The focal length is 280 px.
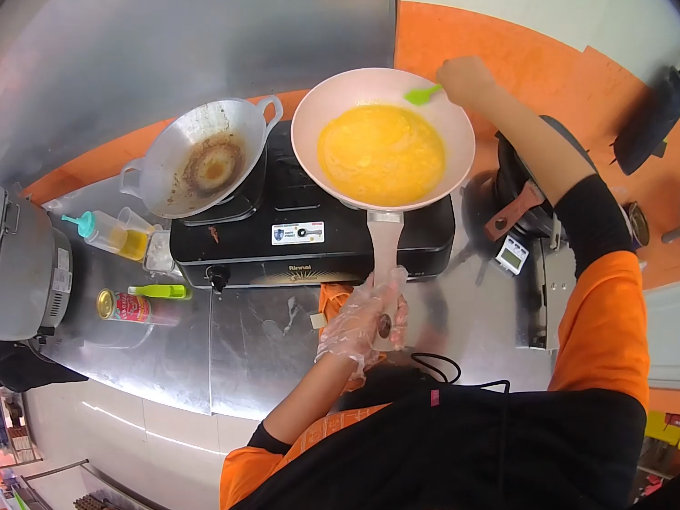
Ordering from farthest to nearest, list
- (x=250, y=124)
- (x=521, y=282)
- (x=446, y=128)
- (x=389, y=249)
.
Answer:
(x=521, y=282) > (x=250, y=124) > (x=446, y=128) > (x=389, y=249)

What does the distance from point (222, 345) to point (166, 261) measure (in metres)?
0.245

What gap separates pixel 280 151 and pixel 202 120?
0.648 feet

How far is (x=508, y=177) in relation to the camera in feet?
1.623

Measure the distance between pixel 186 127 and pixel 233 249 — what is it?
30.5 centimetres

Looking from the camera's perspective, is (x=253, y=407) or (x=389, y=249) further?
(x=253, y=407)

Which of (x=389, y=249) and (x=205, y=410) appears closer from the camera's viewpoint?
(x=389, y=249)

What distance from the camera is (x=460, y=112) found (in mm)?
421

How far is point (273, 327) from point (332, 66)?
2.119ft

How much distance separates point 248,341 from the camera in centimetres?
57.2

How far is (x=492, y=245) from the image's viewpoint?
23.90 inches

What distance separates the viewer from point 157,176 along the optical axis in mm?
487

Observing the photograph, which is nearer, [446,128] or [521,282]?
[446,128]

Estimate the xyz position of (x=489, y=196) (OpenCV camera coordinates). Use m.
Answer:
(0.377, -0.149, 0.631)

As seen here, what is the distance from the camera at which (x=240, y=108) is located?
49.5 cm

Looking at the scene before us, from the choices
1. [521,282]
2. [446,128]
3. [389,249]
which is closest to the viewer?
[389,249]

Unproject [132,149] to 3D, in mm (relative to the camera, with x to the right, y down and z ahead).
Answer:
(-786, -415, 807)

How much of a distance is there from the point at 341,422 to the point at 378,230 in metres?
0.257

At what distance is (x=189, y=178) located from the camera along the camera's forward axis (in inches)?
20.84

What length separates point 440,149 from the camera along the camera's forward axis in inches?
18.79

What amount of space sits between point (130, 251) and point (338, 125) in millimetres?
650

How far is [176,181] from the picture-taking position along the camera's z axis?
0.513m

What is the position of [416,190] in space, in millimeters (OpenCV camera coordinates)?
(132, -110, 463)
